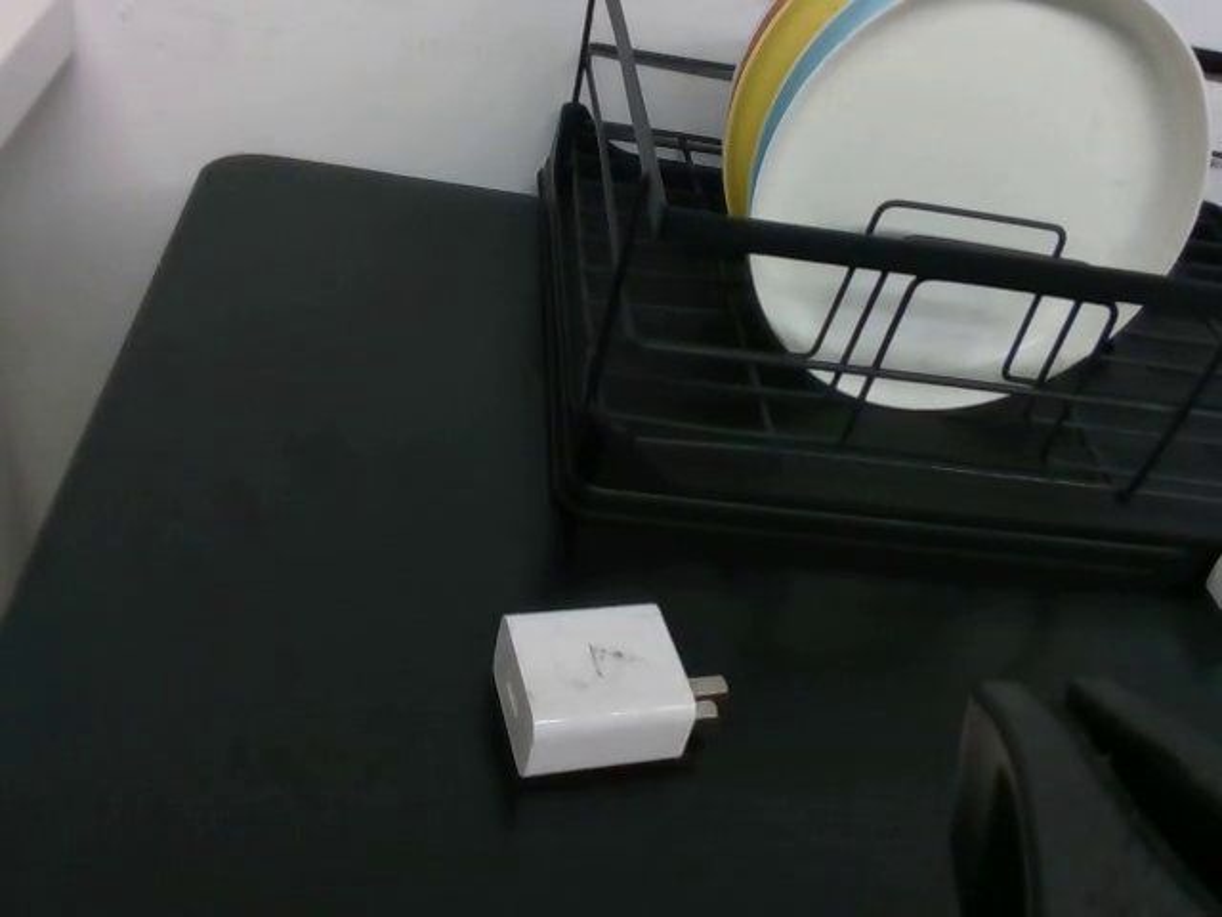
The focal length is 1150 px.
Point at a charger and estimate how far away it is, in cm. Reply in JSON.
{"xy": [592, 690], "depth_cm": 35.3}
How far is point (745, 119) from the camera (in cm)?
50.7
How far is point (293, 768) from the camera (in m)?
0.35
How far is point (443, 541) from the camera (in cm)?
43.5
